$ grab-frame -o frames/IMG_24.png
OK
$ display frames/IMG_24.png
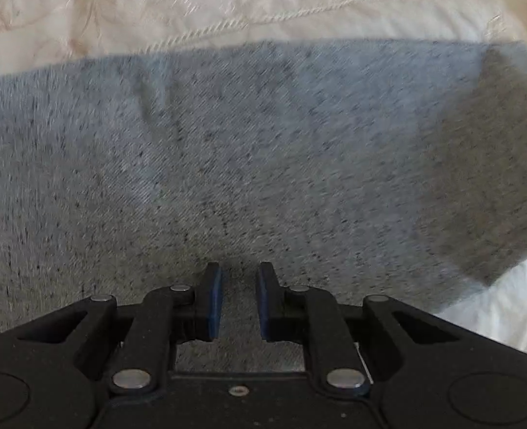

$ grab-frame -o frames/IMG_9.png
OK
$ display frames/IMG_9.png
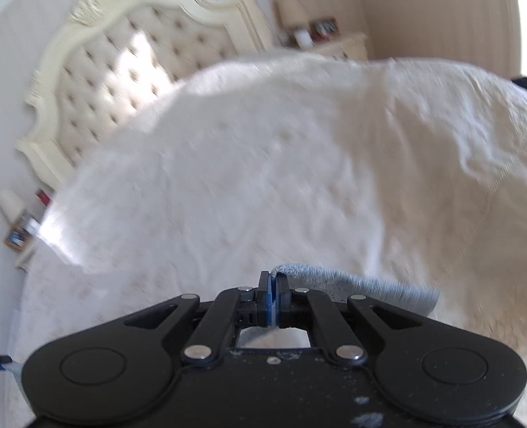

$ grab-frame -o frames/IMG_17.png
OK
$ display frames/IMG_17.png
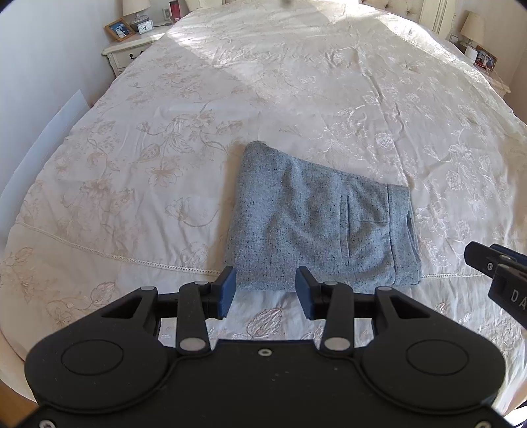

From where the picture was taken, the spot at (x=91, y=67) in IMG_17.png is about 108cm away.
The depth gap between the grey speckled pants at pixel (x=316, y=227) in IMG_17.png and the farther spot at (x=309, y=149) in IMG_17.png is 10cm.
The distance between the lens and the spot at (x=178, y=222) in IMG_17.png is 38cm.
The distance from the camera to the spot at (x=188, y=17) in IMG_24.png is 19cm.
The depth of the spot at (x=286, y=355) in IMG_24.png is 17cm.
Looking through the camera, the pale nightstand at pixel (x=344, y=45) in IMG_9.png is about 137cm away.
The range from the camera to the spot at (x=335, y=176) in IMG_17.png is 39cm.
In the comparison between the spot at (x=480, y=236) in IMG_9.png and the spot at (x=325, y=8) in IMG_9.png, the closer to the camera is the spot at (x=480, y=236) in IMG_9.png.
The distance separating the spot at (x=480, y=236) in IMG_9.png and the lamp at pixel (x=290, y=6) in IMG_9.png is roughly 183cm.
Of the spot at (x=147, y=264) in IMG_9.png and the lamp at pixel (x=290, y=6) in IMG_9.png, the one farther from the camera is the lamp at pixel (x=290, y=6) in IMG_9.png.
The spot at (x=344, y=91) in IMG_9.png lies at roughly 62cm from the camera.
